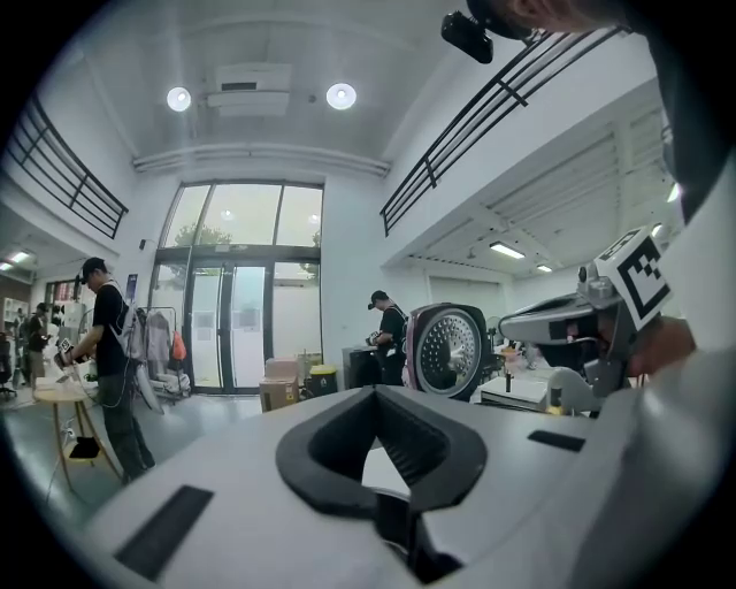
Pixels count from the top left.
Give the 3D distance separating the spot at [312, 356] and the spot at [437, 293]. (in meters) 3.05
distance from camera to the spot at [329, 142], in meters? 3.15
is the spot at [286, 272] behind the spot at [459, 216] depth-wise yes
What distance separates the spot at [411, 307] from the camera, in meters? 3.64
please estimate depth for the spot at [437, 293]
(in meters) 3.96
